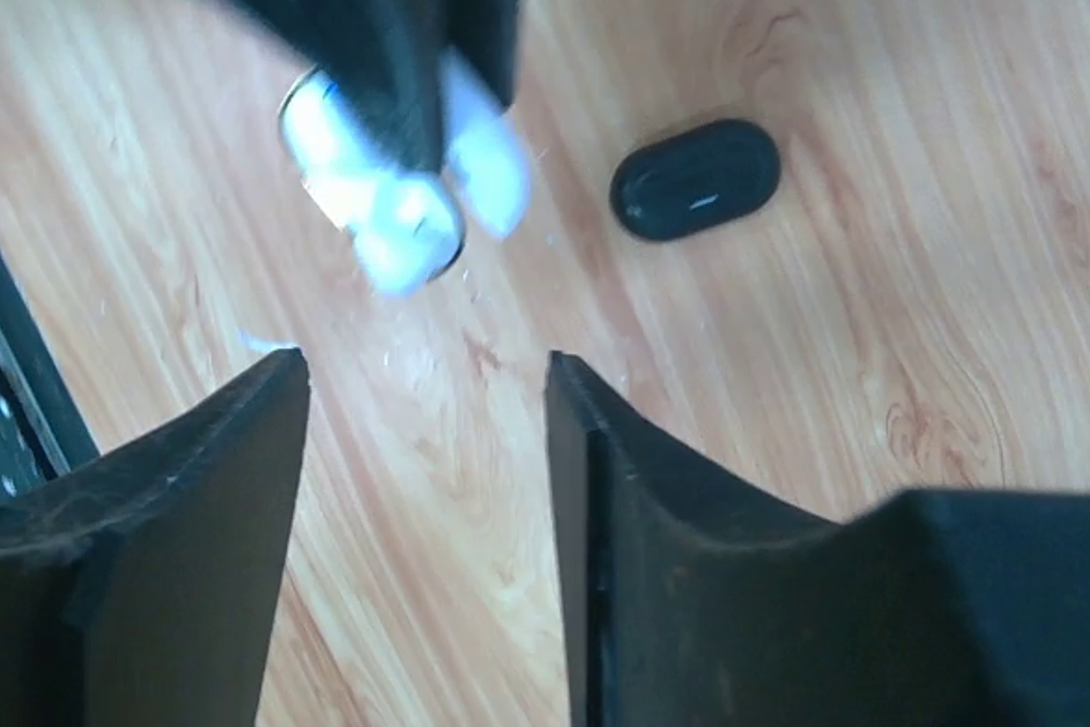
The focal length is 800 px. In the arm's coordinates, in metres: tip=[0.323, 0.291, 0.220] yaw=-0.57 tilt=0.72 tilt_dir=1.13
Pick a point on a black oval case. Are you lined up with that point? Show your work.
Black oval case: pixel (694, 180)
Going straight down, the gripper lands at: (494, 242)
Offset right in the image ≈ 0.079 m
Offset up in the image ≈ 0.028 m
Image right, in the arm's axes = (cos(yaw), sin(yaw)) = (cos(-0.57), sin(-0.57)) = (0.842, -0.540)
Image up, in the arm's axes = (-sin(yaw), cos(yaw)) = (0.540, 0.842)
Move = offset right × image right + offset up × image up = 0.079 × (0.842, -0.540) + 0.028 × (0.540, 0.842) = (0.082, -0.019) m
Target = tip + move = (0.323, 0.291) + (0.082, -0.019) = (0.405, 0.272) m
Length of the move = √(0.082² + (-0.019)²) = 0.084 m
Lined up (within 0.02 m)? 0.084 ≥ 0.02, so no
